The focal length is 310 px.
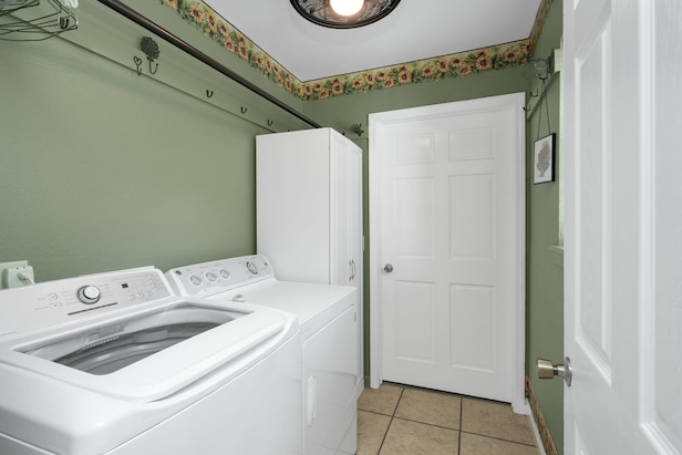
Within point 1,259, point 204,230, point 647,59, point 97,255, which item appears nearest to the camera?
point 647,59

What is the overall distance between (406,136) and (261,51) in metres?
1.22

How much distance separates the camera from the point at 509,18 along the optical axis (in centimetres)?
185

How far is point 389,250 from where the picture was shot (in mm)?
2533

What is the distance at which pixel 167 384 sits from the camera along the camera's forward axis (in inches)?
25.1

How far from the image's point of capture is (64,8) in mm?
972

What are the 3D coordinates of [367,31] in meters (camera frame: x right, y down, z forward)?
(0.16, -1.22, 1.95)

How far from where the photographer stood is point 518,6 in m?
1.73

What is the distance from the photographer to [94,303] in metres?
1.04

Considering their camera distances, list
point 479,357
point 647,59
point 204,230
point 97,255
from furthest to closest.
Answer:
point 479,357, point 204,230, point 97,255, point 647,59

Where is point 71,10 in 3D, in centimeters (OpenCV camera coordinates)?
(-97, -78, 112)

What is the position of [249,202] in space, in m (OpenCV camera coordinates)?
(-0.61, -0.17, 2.11)

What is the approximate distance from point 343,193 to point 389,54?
106 cm

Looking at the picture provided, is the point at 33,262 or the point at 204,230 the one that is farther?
the point at 204,230

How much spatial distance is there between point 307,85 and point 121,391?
2.60m

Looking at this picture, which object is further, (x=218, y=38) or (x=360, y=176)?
(x=360, y=176)

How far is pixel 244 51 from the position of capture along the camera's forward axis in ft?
6.73

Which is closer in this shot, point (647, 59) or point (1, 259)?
point (647, 59)

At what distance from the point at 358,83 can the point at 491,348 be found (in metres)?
2.26

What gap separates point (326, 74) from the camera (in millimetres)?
2553

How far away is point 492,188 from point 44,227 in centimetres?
242

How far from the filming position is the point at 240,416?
2.66 ft

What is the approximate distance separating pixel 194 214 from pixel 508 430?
7.62 feet
